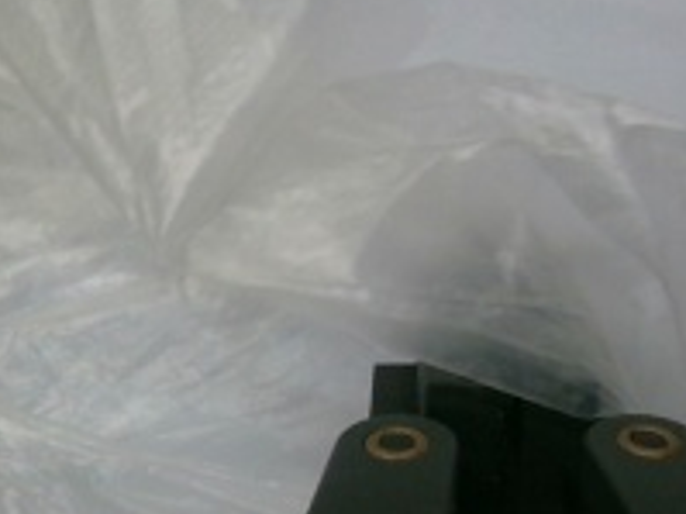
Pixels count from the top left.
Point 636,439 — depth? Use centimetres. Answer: 7.3cm
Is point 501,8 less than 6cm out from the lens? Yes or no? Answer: No
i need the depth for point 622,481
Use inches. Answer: 2.6in
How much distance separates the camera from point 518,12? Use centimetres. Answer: 15.2cm
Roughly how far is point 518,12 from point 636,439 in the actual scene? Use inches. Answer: 4.1in
